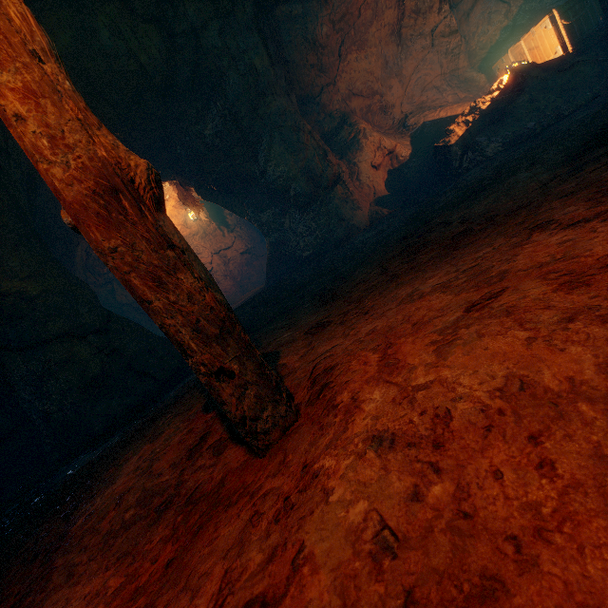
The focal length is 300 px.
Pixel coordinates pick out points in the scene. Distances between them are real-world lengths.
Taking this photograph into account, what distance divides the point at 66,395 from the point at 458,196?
6.03 m

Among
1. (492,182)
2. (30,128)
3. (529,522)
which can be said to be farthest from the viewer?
(492,182)

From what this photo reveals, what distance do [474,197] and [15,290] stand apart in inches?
233

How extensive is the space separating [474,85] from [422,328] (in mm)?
11874

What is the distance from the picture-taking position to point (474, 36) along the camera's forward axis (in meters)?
9.13

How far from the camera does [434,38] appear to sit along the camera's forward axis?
348 inches

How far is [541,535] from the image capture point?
0.53 metres

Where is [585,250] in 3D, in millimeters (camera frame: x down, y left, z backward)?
(-221, -1159, -1251)

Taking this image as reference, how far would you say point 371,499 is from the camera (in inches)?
29.3

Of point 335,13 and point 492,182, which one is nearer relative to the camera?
point 492,182

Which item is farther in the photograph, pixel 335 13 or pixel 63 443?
pixel 335 13

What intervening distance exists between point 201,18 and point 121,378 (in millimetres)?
6268

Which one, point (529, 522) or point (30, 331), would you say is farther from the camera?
point (30, 331)

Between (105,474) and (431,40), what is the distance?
40.4ft

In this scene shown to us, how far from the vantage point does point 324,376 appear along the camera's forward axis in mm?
1646

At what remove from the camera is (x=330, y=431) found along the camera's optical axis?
3.57 feet

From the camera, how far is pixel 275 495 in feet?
3.24

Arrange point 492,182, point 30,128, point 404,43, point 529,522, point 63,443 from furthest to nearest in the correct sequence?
point 404,43 → point 63,443 → point 492,182 → point 30,128 → point 529,522

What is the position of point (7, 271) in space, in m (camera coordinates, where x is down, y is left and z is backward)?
(-0.43, 3.94, -4.03)

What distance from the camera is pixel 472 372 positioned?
0.93 m

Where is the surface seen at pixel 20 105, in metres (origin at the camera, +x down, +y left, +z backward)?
(-0.69, 0.98, -1.06)

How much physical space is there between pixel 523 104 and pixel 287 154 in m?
4.86

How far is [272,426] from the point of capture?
1.34 metres
